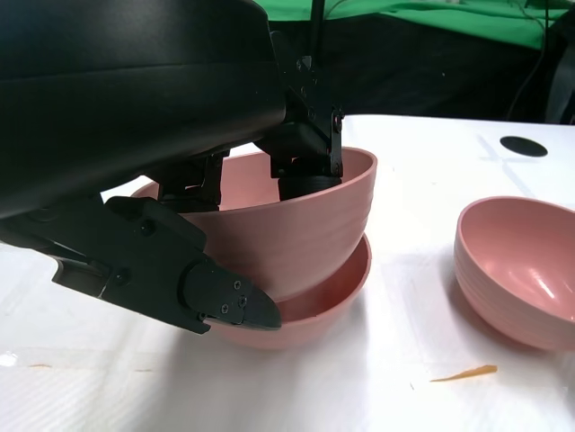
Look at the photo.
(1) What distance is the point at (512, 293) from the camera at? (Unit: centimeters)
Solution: It's 19.4cm away.
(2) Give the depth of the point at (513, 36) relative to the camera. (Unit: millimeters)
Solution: The depth is 727mm.
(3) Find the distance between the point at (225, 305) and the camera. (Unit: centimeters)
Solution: Looks like 11.0cm.
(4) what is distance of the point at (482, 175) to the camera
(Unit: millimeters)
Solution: 415mm, roughly.
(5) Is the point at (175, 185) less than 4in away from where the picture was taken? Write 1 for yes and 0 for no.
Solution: 0
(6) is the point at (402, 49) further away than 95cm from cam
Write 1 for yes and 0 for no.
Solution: 0
